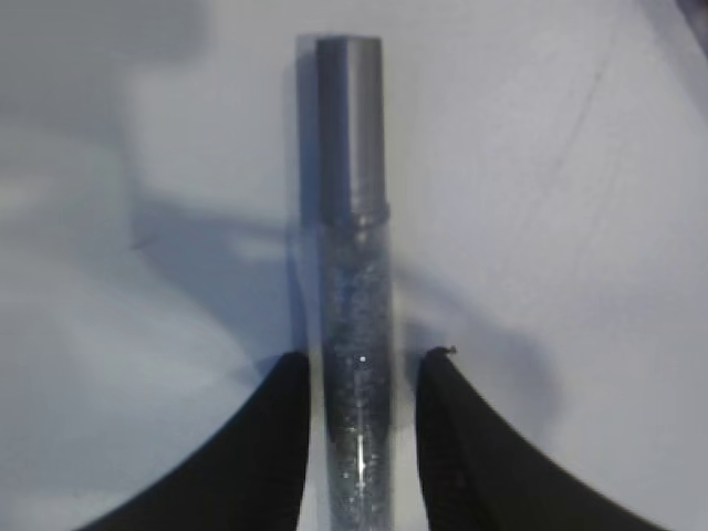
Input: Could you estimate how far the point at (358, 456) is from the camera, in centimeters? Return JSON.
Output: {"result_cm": 11.6}
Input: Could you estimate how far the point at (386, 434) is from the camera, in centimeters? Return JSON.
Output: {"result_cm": 11.8}
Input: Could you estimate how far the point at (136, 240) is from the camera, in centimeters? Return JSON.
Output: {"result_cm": 10.7}
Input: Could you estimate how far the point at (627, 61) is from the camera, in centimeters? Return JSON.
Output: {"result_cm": 10.3}
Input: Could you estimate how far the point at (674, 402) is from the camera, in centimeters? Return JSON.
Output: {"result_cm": 12.8}
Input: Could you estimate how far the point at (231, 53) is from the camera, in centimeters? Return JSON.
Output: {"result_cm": 9.8}
